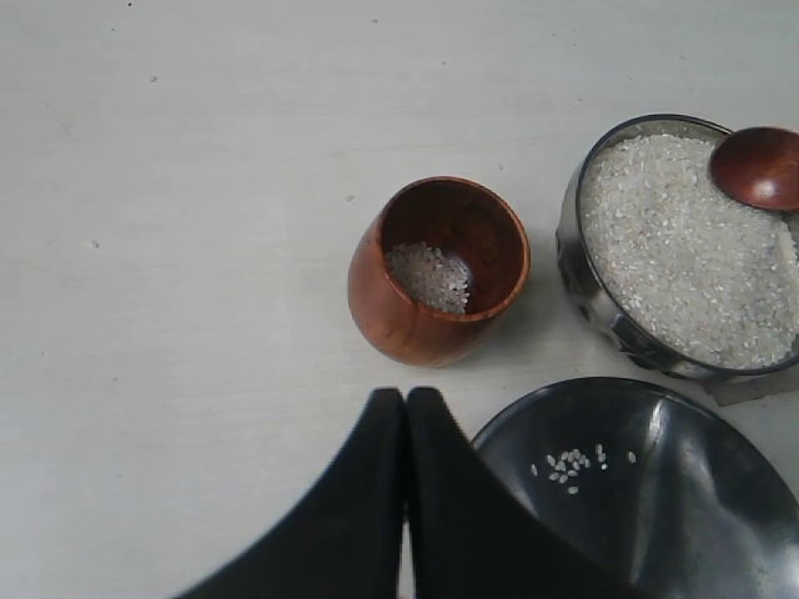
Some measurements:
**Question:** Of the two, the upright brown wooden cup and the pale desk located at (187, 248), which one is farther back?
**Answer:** the pale desk

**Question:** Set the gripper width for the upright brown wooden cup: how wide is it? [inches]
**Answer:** approx. 3.3 inches

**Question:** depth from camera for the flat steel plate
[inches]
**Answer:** approx. 11.9 inches

